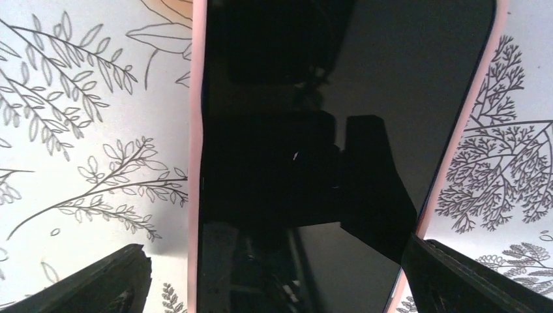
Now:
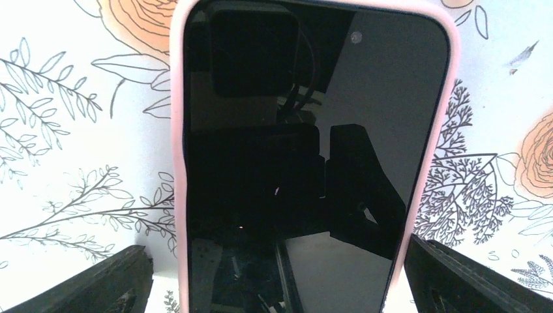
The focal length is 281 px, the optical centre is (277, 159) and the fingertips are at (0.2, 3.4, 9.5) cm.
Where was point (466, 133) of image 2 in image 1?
[516, 98]
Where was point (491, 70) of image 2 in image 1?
[550, 24]
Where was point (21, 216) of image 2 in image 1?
[66, 187]
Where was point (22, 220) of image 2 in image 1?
[68, 190]
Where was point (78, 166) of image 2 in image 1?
[117, 138]
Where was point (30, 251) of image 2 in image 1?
[77, 220]
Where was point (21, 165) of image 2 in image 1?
[67, 137]
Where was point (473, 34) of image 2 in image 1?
out of view
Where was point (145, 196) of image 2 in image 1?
[179, 167]
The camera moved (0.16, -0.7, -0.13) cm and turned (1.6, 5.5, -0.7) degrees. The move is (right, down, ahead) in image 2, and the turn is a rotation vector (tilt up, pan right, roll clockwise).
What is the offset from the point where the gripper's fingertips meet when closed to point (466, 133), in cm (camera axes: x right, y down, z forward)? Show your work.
Match in image 1: (516, 98)
Lens distortion: small
Corrected for the turn = (516, 98) rotated by (-1.6, -5.5, 0.7) degrees = (472, 113)
Disparity in y = 113 − 133 = -20 px
Pixels from centre = 113 − 159 = -46 px
Depth = (focal length × move down − pixels from centre × move ahead) / disparity = (281 × (-0.7) − (-46) × (-0.13)) / (-20) = (-196.7 − 5.98) / (-20) = -202.68 / (-20) = 10.1 cm
Right of the camera = (x − centre x) × depth / focal length = (466 − 277) × 10.1 / 281 = 6.8 cm
Down from the camera = (y − centre y) × depth / focal length = (133 − 159) × 10.1 / 281 = -0.9 cm
Offset = (right, down, depth) − fingertips = (6.8, -0.9, 10.1) − (0.2, 3.4, 9.5) = (6.6, -4.3, 0.6) cm
Between the fingers? no
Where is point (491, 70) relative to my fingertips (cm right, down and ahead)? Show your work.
Match in image 1: (550, 24)
Lens distortion: small
Corrected for the turn = (550, 24) rotated by (-1.6, -5.5, 0.7) degrees = (501, 47)
Disparity in y = 47 − 70 = -23 px
Pixels from centre = 47 − 159 = -112 px
Depth = (focal length × move down − pixels from centre × move ahead) / disparity = (281 × (-0.7) − (-112) × (-0.13)) / (-23) = (-196.7 − 14.56) / (-23) = -211.26 / (-23) = 9.2 cm
Right of the camera = (x − centre x) × depth / focal length = (491 − 277) × 9.2 / 281 = 7.0 cm
Down from the camera = (y − centre y) × depth / focal length = (70 − 159) × 9.2 / 281 = -2.9 cm
Offset = (right, down, depth) − fingertips = (7.0, -2.9, 9.2) − (0.2, 3.4, 9.5) = (6.8, -6.3, -0.3) cm
Between the fingers? no
